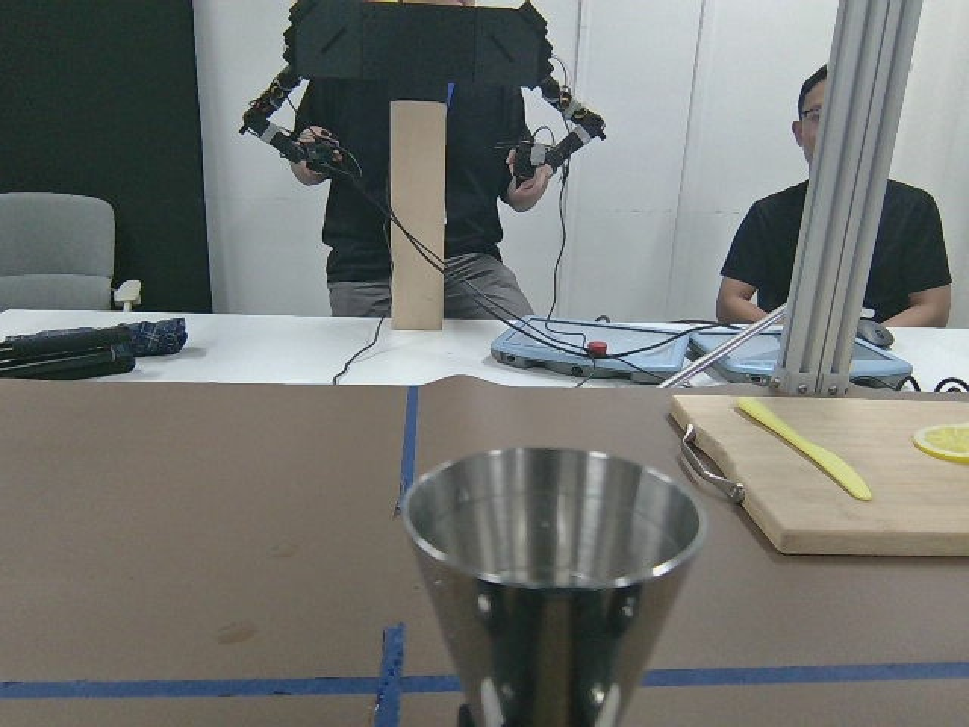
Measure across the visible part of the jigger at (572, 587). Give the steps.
Actual span ≈ 4.4 cm
Edge pixels: (427, 587), (677, 587)
Span in pixels = 677 - 427 = 250 px
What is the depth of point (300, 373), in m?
1.040
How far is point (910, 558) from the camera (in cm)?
43.1
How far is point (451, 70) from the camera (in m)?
1.162
